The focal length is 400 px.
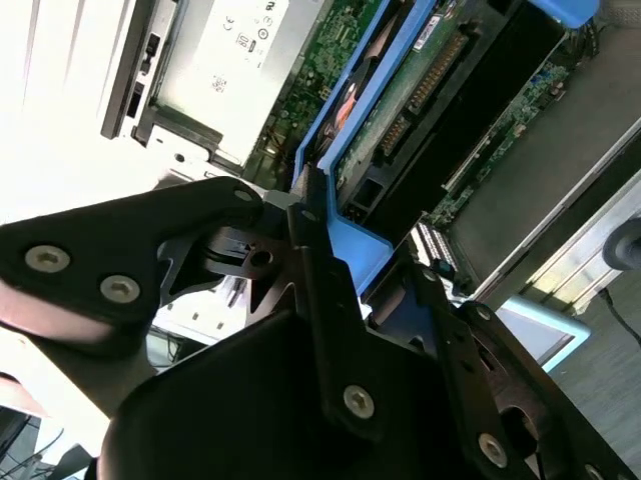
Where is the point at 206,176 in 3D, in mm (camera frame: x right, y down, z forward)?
(-85, -46, 300)

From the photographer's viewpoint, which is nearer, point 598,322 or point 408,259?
point 408,259

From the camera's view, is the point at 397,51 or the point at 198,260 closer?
the point at 198,260

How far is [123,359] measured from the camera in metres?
0.067

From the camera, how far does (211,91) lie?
281 mm

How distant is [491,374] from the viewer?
0.105 meters

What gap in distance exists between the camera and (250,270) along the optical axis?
108mm

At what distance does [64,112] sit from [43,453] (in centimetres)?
223.4

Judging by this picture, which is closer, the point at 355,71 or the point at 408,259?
the point at 408,259

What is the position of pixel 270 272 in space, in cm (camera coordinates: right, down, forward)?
(-1.3, 1.0, 10.9)

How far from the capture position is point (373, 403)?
0.218ft

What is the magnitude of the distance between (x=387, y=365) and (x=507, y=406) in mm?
40

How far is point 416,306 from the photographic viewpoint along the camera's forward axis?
0.111 meters

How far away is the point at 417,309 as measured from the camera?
4.32 inches

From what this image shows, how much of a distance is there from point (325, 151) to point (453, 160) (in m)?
0.071

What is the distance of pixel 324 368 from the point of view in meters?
0.067

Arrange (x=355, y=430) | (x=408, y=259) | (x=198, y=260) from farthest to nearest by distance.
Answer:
(x=408, y=259)
(x=198, y=260)
(x=355, y=430)

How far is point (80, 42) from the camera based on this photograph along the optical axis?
406 millimetres

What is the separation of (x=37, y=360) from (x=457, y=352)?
0.267 ft

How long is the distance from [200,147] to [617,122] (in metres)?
0.316

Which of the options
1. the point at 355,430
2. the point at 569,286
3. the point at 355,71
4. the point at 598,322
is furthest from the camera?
the point at 598,322

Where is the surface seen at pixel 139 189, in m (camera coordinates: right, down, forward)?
(-0.224, -0.060, 0.493)

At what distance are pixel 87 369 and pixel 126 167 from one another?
0.470 meters
